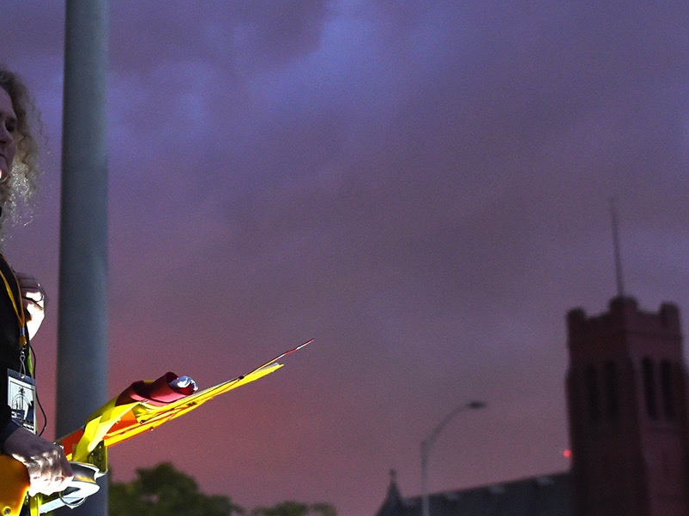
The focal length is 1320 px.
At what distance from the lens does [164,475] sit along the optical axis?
3277 centimetres

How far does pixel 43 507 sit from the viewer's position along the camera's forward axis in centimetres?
270

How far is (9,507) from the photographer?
2307 millimetres

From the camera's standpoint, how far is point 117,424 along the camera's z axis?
8.41 feet

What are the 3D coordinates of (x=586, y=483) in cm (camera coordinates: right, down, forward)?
(1185, 1106, 6499)

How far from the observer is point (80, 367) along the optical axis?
6277 millimetres

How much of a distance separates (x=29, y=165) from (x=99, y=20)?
3.86m

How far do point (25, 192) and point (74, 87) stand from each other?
12.0 ft

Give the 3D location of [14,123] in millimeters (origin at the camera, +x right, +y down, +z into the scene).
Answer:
(-737, -302, 2945)

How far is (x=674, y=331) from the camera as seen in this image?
66143 millimetres

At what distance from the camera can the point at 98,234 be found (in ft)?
21.1

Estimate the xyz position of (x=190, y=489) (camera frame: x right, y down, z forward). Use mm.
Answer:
(-3763, 5657, 32557)

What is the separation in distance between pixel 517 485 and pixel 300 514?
134 feet

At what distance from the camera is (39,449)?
89.0 inches

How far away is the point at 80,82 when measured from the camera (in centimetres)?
666
